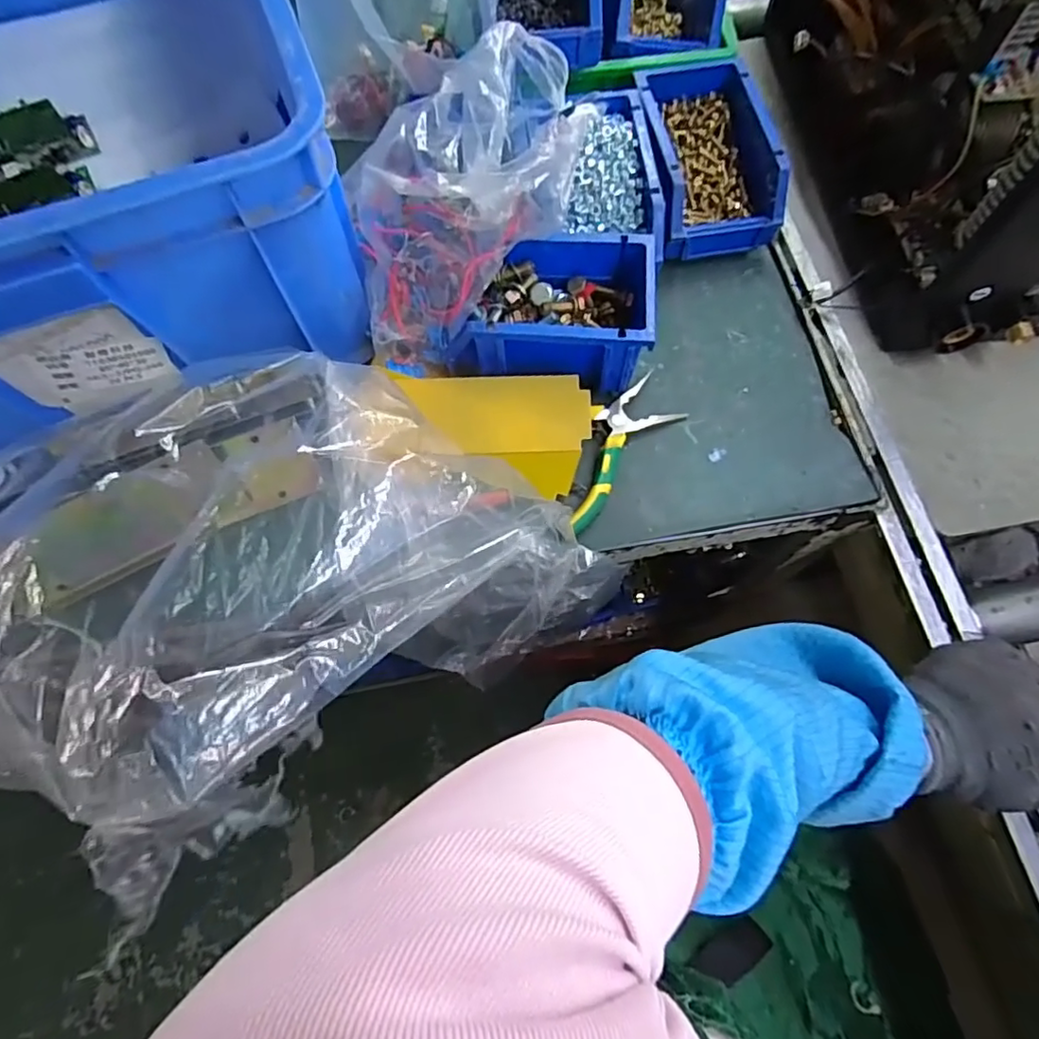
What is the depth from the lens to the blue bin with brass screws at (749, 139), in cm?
53.8
